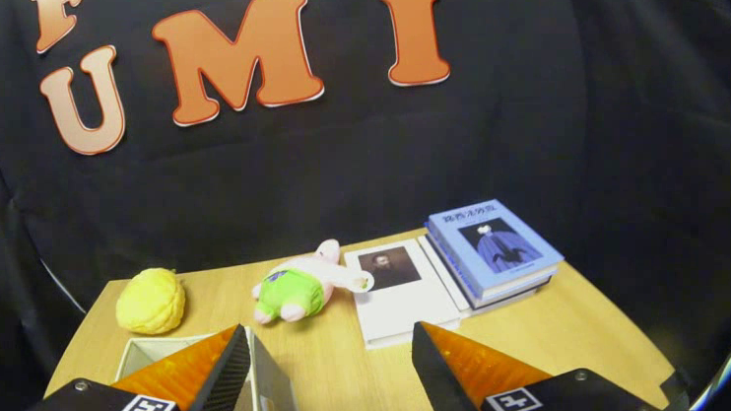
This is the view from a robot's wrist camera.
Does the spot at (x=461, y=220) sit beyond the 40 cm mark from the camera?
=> yes
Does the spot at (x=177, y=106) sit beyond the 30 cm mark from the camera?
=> yes
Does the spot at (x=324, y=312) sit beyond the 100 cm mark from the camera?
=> no
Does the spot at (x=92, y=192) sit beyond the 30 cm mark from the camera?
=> yes
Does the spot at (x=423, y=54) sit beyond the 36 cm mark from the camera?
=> yes
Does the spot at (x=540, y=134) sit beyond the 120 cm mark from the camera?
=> no
